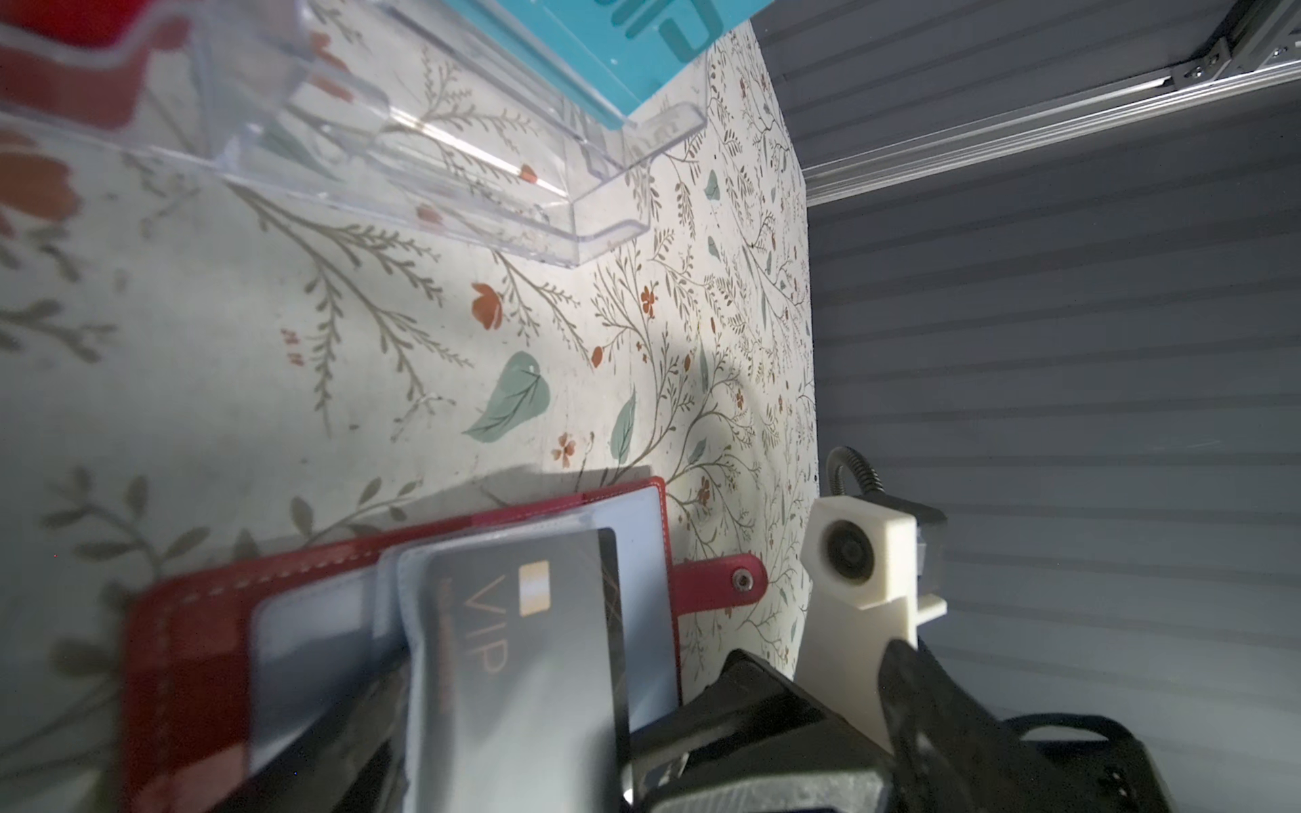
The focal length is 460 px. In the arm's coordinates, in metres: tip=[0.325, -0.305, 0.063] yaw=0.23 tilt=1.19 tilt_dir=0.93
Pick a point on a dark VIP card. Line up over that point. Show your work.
Dark VIP card: pixel (520, 648)
Where the gripper would land: (516, 646)
Gap right in the picture ≈ 0.002 m
Gap up in the picture ≈ -0.001 m
Picture right, in the arm's axes = (cos(yaw), sin(yaw)) = (cos(0.23), sin(0.23)) = (0.974, 0.228)
Picture up, in the arm's axes = (-sin(yaw), cos(yaw)) = (-0.228, 0.974)
Move = gap right × picture right + gap up × picture up = 0.002 × (0.974, 0.228) + (-0.001) × (-0.228, 0.974) = (0.002, -0.001) m
New position = tip + move = (0.325, -0.305) + (0.002, -0.001) = (0.327, -0.306) m
Distance to move = √(0.002² + (-0.001)²) = 0.002 m
Already lined up (within 0.02 m)? 0.002 < 0.02, so yes
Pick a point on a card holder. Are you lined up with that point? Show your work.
Card holder: pixel (197, 634)
Where the gripper would land: (516, 646)
Gap right in the picture ≈ -0.055 m
Gap up in the picture ≈ 0.014 m
Picture right, in the arm's axes = (cos(yaw), sin(yaw)) = (cos(0.23), sin(0.23)) = (0.974, 0.228)
Picture up, in the arm's axes = (-sin(yaw), cos(yaw)) = (-0.228, 0.974)
Move = gap right × picture right + gap up × picture up = -0.055 × (0.974, 0.228) + 0.014 × (-0.228, 0.974) = (-0.057, 0.001) m
New position = tip + move = (0.325, -0.305) + (-0.057, 0.001) = (0.268, -0.304) m
Distance to move = √((-0.057)² + 0.001²) = 0.057 m
Lined up (within 0.02 m)? 0.057 ≥ 0.02, so no
